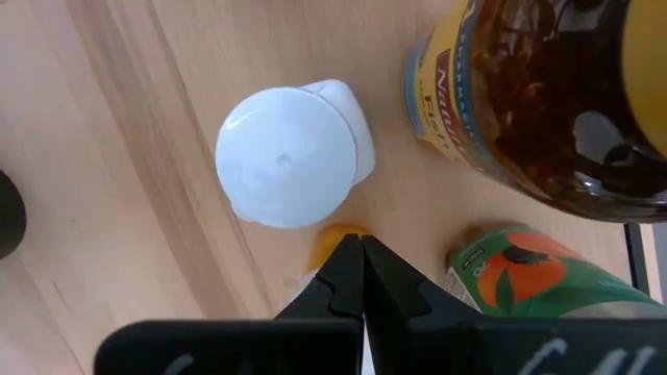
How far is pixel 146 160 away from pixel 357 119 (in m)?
0.179

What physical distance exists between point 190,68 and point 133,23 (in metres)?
0.077

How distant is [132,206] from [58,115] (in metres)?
0.076

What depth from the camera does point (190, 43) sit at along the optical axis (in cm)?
16.7

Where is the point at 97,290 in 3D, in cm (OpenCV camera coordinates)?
(-17.5, 7.6, 25.1)

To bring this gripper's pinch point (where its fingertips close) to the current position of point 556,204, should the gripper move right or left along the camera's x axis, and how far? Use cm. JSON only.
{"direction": "right", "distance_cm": 4.1}

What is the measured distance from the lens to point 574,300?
0.106 metres

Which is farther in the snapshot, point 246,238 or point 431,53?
point 246,238

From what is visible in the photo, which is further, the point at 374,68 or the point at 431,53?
the point at 374,68

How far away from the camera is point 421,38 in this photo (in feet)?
0.530

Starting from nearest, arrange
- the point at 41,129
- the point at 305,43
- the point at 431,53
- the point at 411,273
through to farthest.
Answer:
the point at 411,273 < the point at 431,53 < the point at 305,43 < the point at 41,129

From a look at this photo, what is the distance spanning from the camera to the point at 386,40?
6.39 inches

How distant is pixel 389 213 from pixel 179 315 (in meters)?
0.182

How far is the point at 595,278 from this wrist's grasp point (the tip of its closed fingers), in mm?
81

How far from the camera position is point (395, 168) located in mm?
176

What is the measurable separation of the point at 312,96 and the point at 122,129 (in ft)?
0.625

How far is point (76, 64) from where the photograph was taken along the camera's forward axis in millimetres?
215

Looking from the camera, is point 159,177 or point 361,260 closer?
point 361,260

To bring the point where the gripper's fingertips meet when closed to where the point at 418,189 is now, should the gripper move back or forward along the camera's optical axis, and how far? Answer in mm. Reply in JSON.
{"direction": "forward", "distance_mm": 68}

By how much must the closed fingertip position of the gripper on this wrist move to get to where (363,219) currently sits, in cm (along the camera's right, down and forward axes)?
(0.6, -0.2, 7.3)

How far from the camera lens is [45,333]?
262 millimetres

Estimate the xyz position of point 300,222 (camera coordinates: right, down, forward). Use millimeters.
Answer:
(-9, 10, 97)

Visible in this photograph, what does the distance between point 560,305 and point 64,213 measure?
0.295 meters

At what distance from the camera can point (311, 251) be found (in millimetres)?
182

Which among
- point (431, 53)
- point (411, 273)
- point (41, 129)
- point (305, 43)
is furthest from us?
point (41, 129)

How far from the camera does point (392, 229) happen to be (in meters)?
0.183

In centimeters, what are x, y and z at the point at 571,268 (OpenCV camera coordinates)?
(8.7, 2.9, 12.2)
